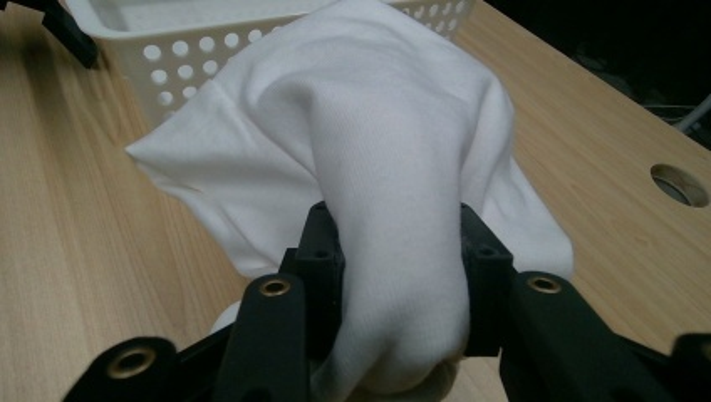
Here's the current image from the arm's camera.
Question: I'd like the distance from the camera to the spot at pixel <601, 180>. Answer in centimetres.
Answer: 30.7 cm

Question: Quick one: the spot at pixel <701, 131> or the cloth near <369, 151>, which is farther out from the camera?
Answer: the spot at pixel <701, 131>

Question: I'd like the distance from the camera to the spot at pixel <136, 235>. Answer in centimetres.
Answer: 20.7 cm

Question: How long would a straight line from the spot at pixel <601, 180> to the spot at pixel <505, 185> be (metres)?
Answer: 0.239 m

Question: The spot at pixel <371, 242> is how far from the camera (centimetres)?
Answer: 7.5 cm

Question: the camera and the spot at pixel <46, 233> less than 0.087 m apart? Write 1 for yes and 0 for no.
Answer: 0

